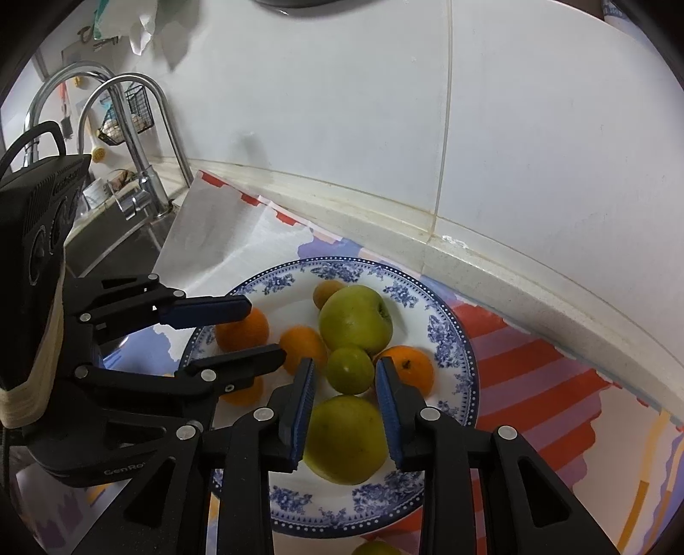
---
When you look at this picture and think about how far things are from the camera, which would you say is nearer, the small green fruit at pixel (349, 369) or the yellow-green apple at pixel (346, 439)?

yellow-green apple

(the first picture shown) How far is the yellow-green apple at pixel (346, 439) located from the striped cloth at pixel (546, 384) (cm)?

16.1

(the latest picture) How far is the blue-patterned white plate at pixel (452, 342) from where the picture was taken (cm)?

17.6

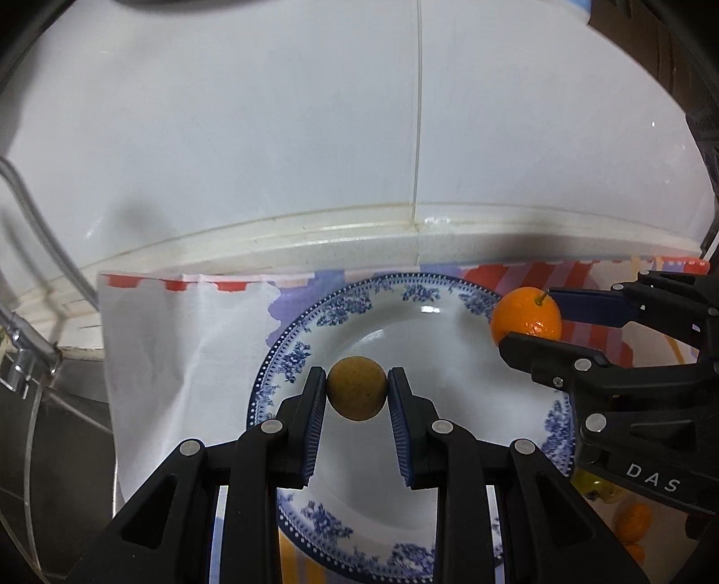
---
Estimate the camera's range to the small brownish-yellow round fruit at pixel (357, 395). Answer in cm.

10.9

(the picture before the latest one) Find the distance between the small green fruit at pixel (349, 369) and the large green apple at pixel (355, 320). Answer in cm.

3.0

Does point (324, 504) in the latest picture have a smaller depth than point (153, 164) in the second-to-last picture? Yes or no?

yes

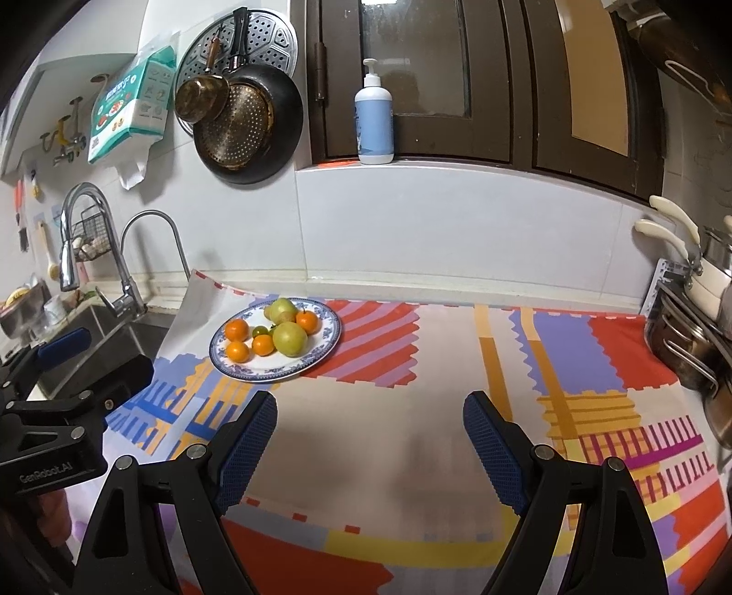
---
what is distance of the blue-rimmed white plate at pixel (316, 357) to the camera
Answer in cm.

37.8

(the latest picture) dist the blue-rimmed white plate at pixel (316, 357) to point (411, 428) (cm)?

16.2

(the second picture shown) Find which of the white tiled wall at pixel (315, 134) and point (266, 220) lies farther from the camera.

point (266, 220)

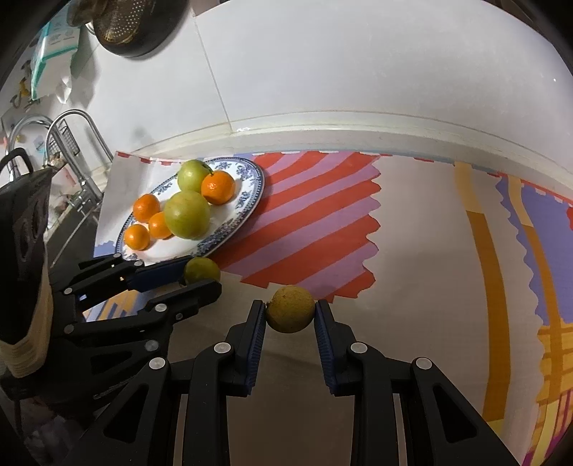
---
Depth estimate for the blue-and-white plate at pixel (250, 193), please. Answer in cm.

23.1

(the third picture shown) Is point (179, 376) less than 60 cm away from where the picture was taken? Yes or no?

yes

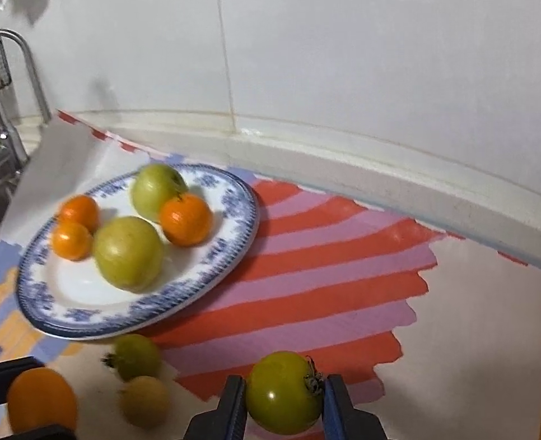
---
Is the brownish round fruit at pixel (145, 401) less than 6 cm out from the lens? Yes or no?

no

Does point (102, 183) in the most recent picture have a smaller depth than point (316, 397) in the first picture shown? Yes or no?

no

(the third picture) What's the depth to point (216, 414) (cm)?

30.6

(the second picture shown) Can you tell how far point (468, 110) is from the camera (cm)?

13.9

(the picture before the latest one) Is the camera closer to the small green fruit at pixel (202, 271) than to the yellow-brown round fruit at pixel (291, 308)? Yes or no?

no

